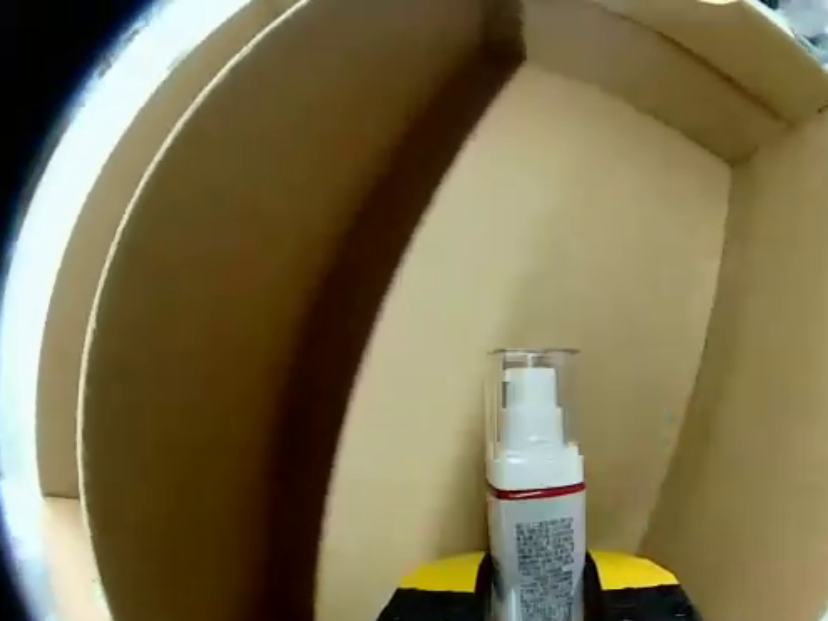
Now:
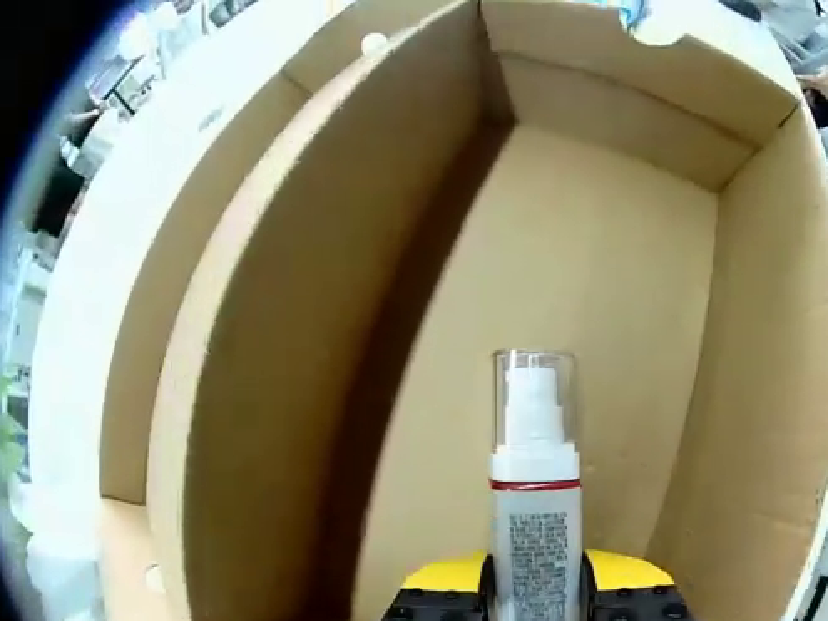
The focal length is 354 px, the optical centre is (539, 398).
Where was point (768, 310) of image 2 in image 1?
[798, 303]
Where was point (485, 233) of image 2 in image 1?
[474, 179]
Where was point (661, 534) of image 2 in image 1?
[657, 530]
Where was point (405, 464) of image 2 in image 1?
[370, 454]
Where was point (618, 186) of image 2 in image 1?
[628, 143]
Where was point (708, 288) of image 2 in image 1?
[717, 266]
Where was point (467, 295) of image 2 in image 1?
[448, 251]
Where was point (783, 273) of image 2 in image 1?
[818, 266]
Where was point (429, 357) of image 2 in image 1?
[399, 324]
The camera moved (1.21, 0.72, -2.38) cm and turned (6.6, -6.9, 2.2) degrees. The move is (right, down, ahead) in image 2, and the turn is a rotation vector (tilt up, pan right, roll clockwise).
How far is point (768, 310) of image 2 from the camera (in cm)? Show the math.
Match in image 1: (798, 303)
Lens distortion: too large to triangulate
Depth ≈ 10.9 cm
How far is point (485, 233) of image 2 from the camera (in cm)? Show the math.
Match in image 1: (474, 179)
Lens distortion: too large to triangulate
Depth ≈ 15.4 cm
